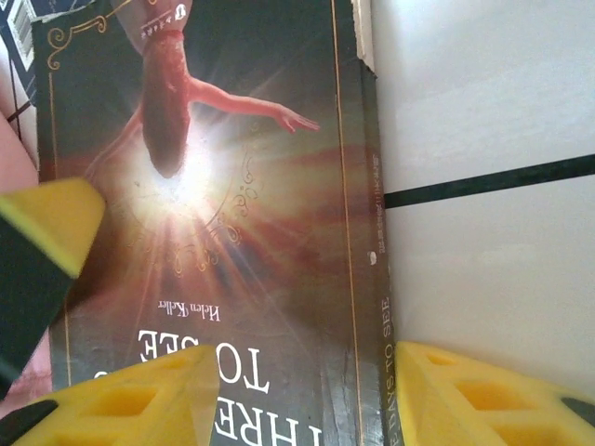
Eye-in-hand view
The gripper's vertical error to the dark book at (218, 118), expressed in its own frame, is 2.0 in up.
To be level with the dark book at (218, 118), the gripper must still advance 2.0 in.
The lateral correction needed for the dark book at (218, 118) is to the left.
